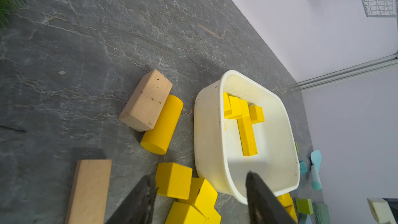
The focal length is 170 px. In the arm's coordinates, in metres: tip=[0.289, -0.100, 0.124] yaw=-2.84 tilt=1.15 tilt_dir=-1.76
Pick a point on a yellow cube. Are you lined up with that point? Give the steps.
Yellow cube: at (173, 180)
Spot straight below the gripper: (113, 182)
Offset right in the picture ~ 0.049 m
Offset up in the picture ~ 0.002 m
Picture right, in the arm's axes = (cos(yaw), sin(yaw)) = (cos(-2.84), sin(-2.84)) = (-0.955, -0.297)
Picture up, in the arm's axes = (-sin(yaw), cos(yaw)) = (0.297, -0.955)
Move = offset right * picture right + offset up * picture up = 0.049 * (-0.955, -0.297) + 0.002 * (0.297, -0.955) = (-0.046, -0.016) m
Target = tip + move = (0.289, -0.100) + (-0.046, -0.016) = (0.243, -0.116) m
Distance to move = sqrt((-0.046)**2 + (-0.016)**2) = 0.049 m
Lined up (within 0.02 m)? 0.049 >= 0.02, so no
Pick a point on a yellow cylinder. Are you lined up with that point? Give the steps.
Yellow cylinder: at (162, 124)
Spot straight below the gripper: (113, 182)
Offset right in the picture ~ 0.030 m
Offset up in the picture ~ 0.052 m
Picture right, in the arm's axes = (cos(yaw), sin(yaw)) = (cos(-2.84), sin(-2.84)) = (-0.955, -0.297)
Picture up, in the arm's axes = (-sin(yaw), cos(yaw)) = (0.297, -0.955)
Move = offset right * picture right + offset up * picture up = 0.030 * (-0.955, -0.297) + 0.052 * (0.297, -0.955) = (-0.013, -0.059) m
Target = tip + move = (0.289, -0.100) + (-0.013, -0.059) = (0.276, -0.159) m
Distance to move = sqrt((-0.013)**2 + (-0.059)**2) = 0.060 m
Lined up (within 0.02 m)? 0.060 >= 0.02, so no
